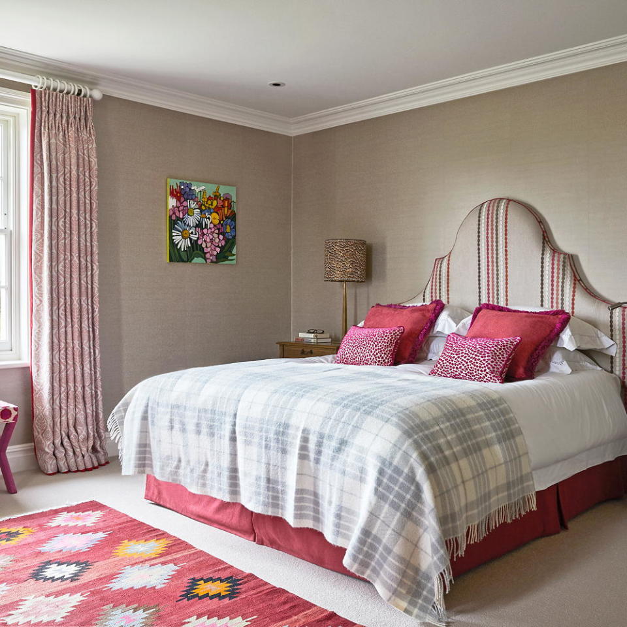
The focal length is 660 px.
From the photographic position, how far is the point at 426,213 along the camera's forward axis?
4.80 metres

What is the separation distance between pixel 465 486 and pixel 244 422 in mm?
1017

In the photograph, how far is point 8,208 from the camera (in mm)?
4332

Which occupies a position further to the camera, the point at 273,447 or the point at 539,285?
the point at 539,285

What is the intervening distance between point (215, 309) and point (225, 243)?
0.53m

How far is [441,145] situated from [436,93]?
0.36 metres

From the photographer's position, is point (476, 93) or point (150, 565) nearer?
point (150, 565)

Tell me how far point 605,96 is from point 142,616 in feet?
12.1

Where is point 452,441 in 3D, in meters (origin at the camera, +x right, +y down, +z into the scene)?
(0.54, 0.50, 2.56)

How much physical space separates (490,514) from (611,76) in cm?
274

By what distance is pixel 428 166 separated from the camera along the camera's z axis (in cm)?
480

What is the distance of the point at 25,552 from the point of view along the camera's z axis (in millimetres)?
2896

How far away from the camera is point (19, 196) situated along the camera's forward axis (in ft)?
14.3

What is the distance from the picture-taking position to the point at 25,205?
4.38 meters

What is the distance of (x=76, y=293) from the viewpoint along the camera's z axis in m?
4.29

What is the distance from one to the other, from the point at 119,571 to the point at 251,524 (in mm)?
616

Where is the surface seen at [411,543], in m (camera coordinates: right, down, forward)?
(0.35, 0.81, 2.33)

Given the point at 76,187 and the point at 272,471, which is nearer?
the point at 272,471

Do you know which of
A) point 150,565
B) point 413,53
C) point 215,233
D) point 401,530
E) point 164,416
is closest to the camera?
point 401,530

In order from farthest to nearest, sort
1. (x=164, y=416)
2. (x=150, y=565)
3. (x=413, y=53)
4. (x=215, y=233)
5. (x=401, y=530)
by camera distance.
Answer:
(x=215, y=233)
(x=413, y=53)
(x=164, y=416)
(x=150, y=565)
(x=401, y=530)

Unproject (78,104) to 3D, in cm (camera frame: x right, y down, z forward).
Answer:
(-154, -137, 432)

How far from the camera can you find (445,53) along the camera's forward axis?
13.1 feet

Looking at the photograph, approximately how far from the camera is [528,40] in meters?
3.75
